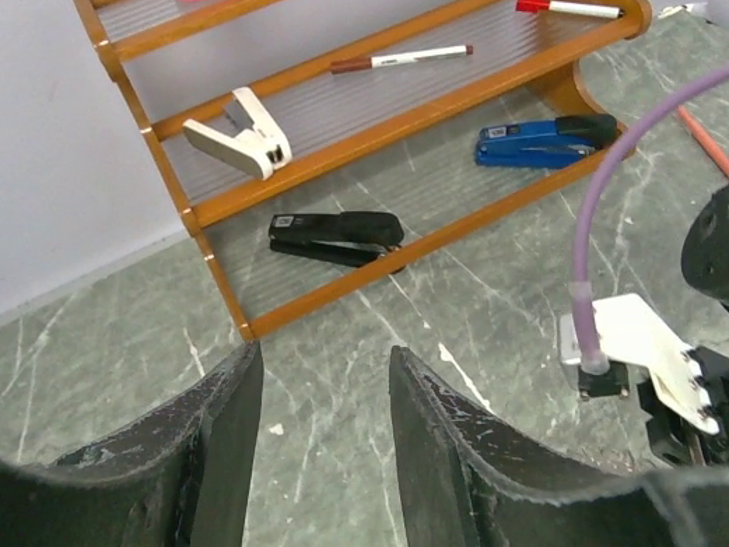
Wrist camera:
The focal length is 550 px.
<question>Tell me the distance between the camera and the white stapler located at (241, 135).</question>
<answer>Around 18.6 inches</answer>
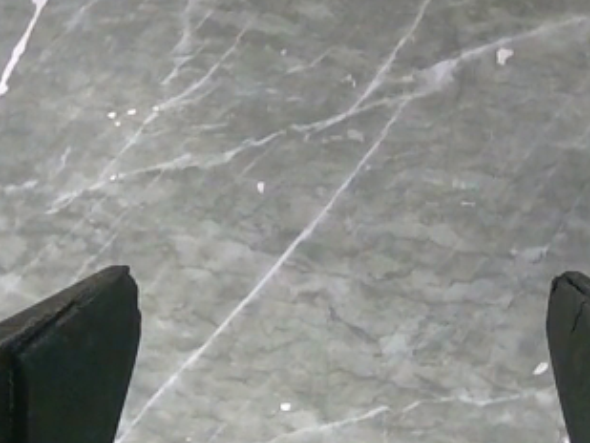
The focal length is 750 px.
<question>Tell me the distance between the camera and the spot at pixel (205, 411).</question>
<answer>Around 14.2 inches</answer>
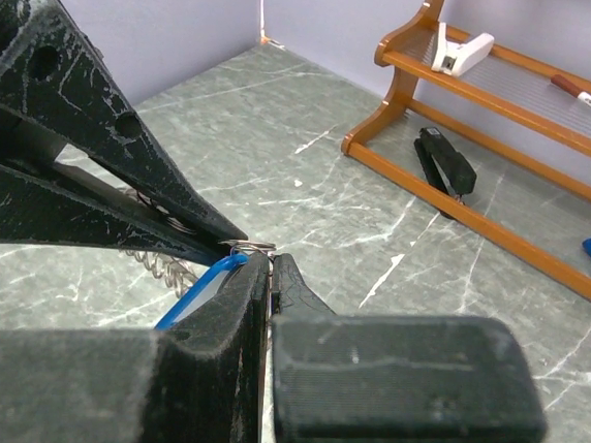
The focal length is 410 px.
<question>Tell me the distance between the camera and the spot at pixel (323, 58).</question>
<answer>Around 31.8 inches</answer>
